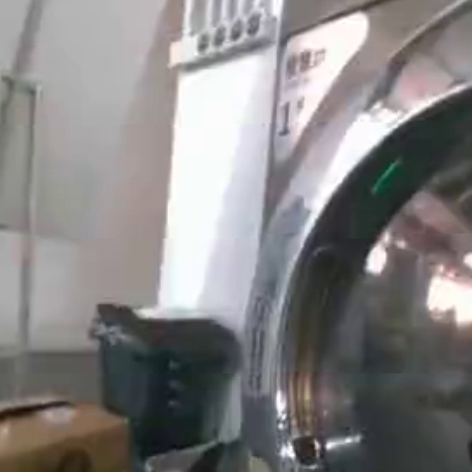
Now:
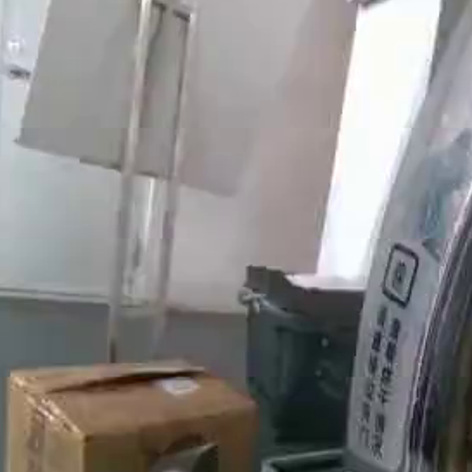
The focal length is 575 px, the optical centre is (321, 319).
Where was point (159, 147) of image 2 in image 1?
[14, 203]
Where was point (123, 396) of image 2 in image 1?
[10, 427]
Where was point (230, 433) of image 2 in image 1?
[111, 448]
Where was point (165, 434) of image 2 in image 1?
[56, 454]
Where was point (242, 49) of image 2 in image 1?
[85, 113]
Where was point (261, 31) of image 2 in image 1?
[101, 98]
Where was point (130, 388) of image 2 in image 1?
[14, 420]
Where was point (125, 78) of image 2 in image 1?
out of view
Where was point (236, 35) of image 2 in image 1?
[78, 102]
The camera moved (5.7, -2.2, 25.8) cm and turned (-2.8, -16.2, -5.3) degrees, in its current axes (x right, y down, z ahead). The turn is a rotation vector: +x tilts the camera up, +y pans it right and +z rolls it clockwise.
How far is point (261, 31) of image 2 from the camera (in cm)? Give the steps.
In image 1: (101, 98)
Lens distortion: small
Without the rotation = (101, 98) rotated by (2.8, 16.2, 5.3) degrees = (292, 68)
Disparity in y = 68 - 31 = 37 px
Pixels from centre = 68 - 319 = -251 px
Depth = (focal length * move down - pixels from centre * move ahead) / disparity = (575 * (-2.2) - (-251) * 25.8) / 37 = (-1265 - (-6475.8)) / 37 = 5210.8 / 37 = 140.8 cm
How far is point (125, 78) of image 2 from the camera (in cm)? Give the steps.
In image 1: out of view, so can't triangulate
Depth ≈ 125.1 cm
